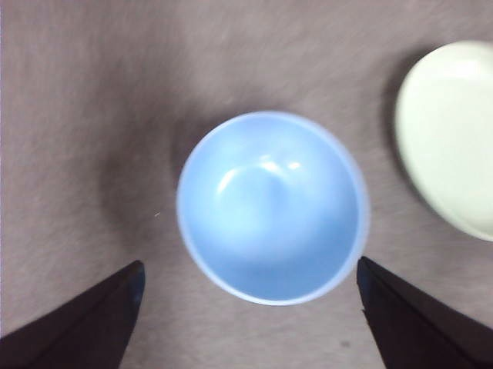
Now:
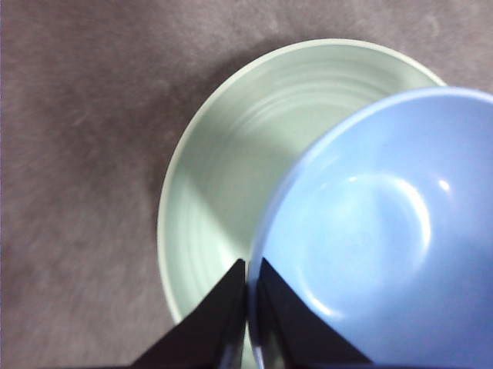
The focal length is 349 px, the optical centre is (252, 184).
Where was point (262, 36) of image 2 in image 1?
[462, 32]
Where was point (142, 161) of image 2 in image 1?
[395, 69]
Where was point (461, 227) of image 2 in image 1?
out of view
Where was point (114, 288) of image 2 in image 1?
[368, 125]
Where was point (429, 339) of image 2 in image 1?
out of view
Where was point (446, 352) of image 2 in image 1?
out of view
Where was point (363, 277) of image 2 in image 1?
out of view
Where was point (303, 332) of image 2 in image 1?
on the gripper
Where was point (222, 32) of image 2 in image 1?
[444, 24]
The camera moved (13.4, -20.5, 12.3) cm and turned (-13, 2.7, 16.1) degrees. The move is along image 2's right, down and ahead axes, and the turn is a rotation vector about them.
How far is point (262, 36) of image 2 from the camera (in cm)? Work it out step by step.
In image 1: (462, 32)
Lens distortion: small
With the camera's turn undone = (462, 32) rotated by (13, -2.7, -16.1) degrees = (403, -129)
Shift in y = -129 − 36 = -165 px
Pixels from centre = -129 − 184 = -313 px
Depth = (focal length × move down − pixels from centre × move ahead) ÷ shift = (349 × (-20.5) − (-313) × 12.3) ÷ (-165) = (-7154.5 − (-3849.9)) ÷ (-165) = -3304.6 ÷ (-165) = 20.0 cm
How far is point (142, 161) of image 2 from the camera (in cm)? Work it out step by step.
In image 1: (395, 69)
Lens distortion: small
With the camera's turn undone = (395, 69) rotated by (13, -2.7, -16.1) degrees = (340, -62)
Shift in y = -62 − 161 = -223 px
Pixels from centre = -62 − 184 = -246 px
Depth = (focal length × move down − pixels from centre × move ahead) ÷ shift = (349 × (-20.5) − (-246) × 12.3) ÷ (-223) = (-7154.5 − (-3025.8)) ÷ (-223) = -4128.7 ÷ (-223) = 18.5 cm
